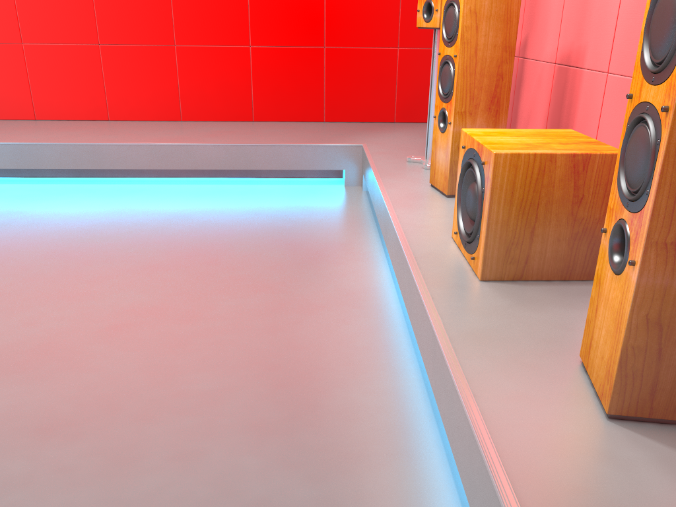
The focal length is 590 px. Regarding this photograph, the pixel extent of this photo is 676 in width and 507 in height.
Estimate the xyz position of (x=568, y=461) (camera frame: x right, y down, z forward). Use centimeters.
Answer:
(38, 34, 96)

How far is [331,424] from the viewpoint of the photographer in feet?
4.68

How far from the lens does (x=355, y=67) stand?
4007mm

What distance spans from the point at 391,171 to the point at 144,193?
1.43 m

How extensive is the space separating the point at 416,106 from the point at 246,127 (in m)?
1.20

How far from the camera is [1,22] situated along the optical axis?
3.82 metres

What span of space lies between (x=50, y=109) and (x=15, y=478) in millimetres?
3407

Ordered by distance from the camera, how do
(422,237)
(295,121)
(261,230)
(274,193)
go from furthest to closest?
1. (295,121)
2. (274,193)
3. (261,230)
4. (422,237)

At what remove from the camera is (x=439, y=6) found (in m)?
2.58

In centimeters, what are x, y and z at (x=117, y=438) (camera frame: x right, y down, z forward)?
(-52, 43, 137)

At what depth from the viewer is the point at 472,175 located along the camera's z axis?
67.9 inches

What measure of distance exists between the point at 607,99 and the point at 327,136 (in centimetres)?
182

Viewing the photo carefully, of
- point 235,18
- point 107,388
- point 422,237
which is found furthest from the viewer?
point 235,18

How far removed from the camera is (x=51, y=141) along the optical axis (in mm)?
3371

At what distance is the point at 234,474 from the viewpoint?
4.15 feet

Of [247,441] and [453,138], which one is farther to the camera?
[453,138]

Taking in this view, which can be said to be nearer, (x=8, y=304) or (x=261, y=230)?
(x=8, y=304)

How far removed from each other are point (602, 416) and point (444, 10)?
1738 mm

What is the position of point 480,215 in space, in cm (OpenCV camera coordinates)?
(39, -10, 161)

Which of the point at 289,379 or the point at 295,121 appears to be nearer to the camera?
the point at 289,379

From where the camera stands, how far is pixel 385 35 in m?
3.94

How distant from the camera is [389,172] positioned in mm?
2777

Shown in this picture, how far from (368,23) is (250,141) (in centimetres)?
122
